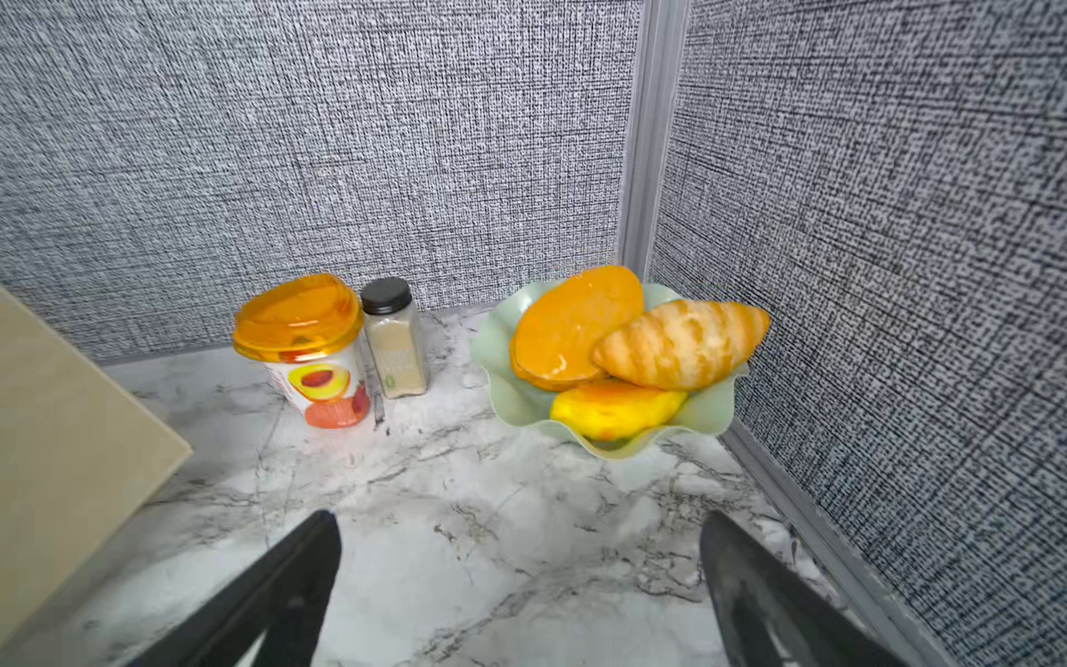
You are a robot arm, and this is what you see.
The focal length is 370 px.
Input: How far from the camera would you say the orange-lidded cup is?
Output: Around 11.2 inches
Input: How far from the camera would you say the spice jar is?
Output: Around 13.5 inches
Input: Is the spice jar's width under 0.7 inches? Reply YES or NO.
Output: NO
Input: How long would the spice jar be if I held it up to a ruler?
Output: Around 4.4 inches
